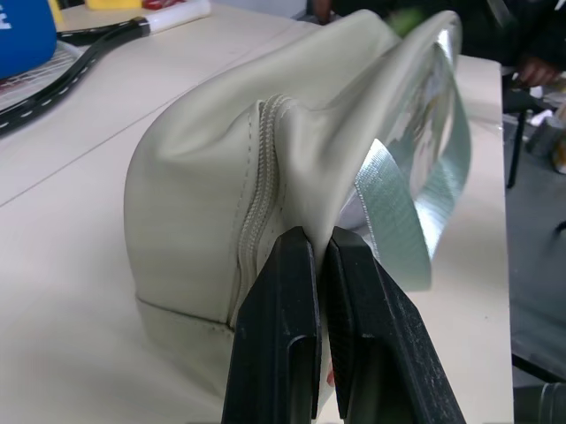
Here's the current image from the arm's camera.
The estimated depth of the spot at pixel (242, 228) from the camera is 10.9 cm.
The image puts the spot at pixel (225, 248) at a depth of 11.3 cm.
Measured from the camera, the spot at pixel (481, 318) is 22.9 cm away.
